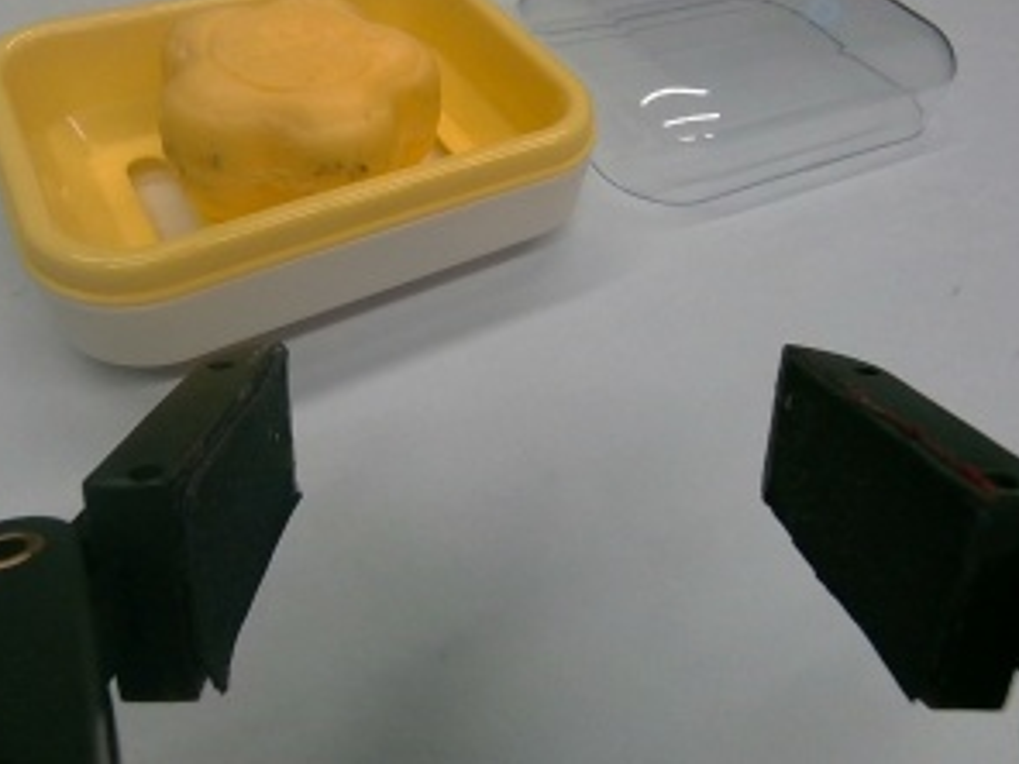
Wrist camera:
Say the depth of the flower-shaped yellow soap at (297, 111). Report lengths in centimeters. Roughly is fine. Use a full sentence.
Seen from the camera, the flower-shaped yellow soap at (297, 111) lies at a depth of 15 centimeters.

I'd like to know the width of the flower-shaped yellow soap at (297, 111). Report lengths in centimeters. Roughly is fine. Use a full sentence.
The real width of the flower-shaped yellow soap at (297, 111) is roughly 6 centimeters.

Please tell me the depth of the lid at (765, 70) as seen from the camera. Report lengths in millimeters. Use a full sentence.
From where the picture was taken, the lid at (765, 70) is about 264 millimeters away.

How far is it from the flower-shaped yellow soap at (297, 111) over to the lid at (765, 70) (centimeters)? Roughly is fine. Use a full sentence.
The Euclidean distance from the flower-shaped yellow soap at (297, 111) to the lid at (765, 70) measures 19 centimeters.

